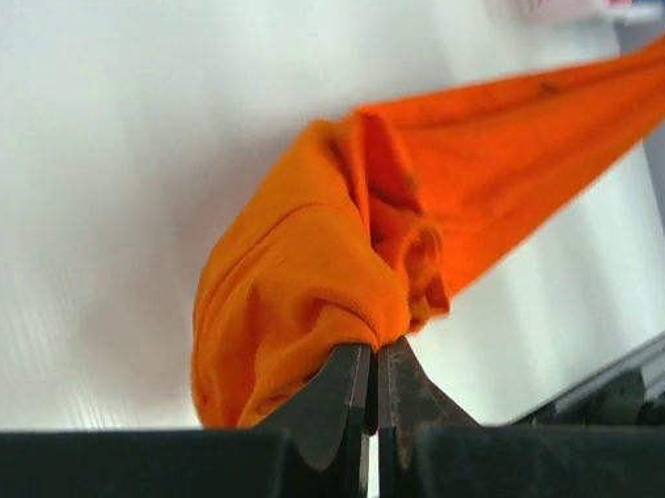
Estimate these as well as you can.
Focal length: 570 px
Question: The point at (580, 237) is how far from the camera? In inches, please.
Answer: ~25.2 inches.

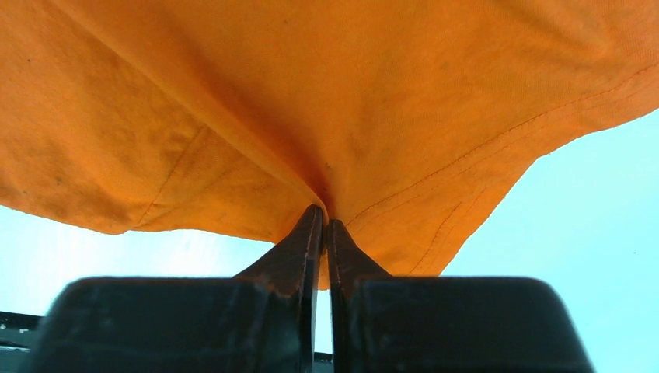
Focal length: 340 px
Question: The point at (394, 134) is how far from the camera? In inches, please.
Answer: ~5.5 inches.

